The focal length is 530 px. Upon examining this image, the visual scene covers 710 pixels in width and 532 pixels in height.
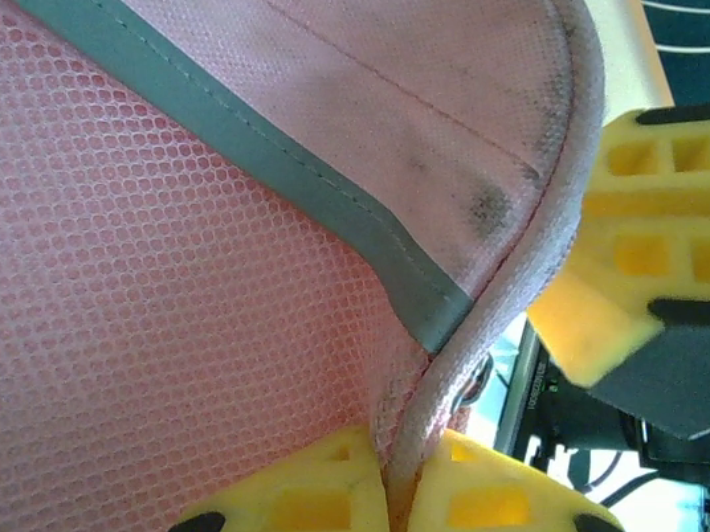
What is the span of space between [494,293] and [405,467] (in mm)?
30

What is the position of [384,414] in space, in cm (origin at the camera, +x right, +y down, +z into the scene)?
(0.5, 2.3, 8.1)

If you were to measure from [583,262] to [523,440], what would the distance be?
32.4 centimetres

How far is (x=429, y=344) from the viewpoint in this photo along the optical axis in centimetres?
8.0

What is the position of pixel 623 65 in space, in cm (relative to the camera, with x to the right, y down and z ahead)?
(27.7, -20.7, 52.6)

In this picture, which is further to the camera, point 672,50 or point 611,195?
point 672,50

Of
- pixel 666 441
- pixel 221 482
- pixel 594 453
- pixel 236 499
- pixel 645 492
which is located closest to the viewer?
pixel 236 499

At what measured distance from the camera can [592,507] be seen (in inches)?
2.54

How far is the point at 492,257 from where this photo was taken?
85 millimetres

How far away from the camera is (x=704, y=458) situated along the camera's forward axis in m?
0.322

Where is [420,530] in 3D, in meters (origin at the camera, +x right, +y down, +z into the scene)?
(0.008, 0.031, 0.061)

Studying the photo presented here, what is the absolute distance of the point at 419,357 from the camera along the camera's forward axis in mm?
80

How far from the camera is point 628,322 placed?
0.096m

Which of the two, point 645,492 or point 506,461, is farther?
point 645,492

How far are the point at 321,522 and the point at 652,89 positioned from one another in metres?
0.597

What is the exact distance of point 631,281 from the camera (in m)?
0.099

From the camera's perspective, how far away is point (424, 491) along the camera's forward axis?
6.9 cm

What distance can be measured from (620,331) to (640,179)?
0.034 m

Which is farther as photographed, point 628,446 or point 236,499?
point 628,446

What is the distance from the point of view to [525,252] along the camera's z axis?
0.084 meters

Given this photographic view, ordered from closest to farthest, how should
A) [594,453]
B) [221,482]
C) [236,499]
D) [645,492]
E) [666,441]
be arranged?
[236,499] → [221,482] → [666,441] → [594,453] → [645,492]

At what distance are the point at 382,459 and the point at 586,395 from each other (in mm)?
371
